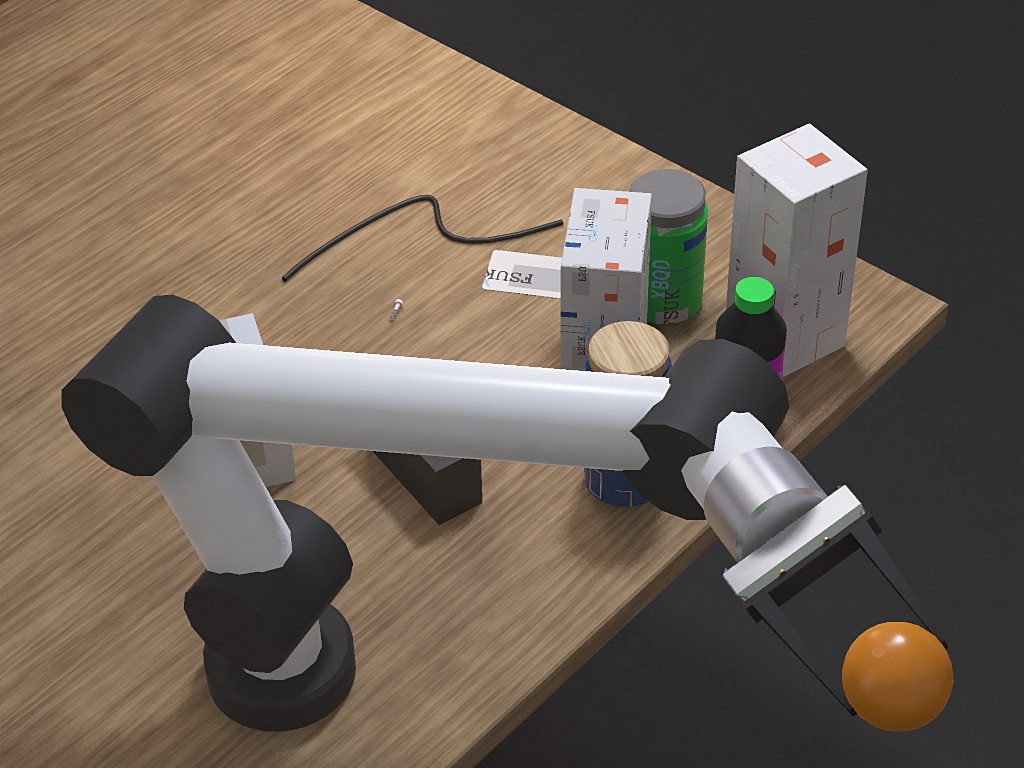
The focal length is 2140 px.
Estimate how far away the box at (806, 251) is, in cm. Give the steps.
True span ≈ 10.3 cm
Endpoints: (731, 242), (855, 257)
Span in pixels = √((855 − 731)² + (257 − 242)²) = 125 px
Distance from the camera = focal length × true span / span in pixels = 2140 × 10.3 / 125 = 176.3 cm
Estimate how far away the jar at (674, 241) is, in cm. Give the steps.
True span ≈ 13.5 cm
Endpoints: (664, 169), (685, 319)
Span in pixels = √((685 − 664)² + (319 − 169)²) = 151 px
Distance from the camera = focal length × true span / span in pixels = 2140 × 13.5 / 151 = 191.3 cm
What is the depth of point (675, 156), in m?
3.151
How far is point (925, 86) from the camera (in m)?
3.264
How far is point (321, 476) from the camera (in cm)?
175.4
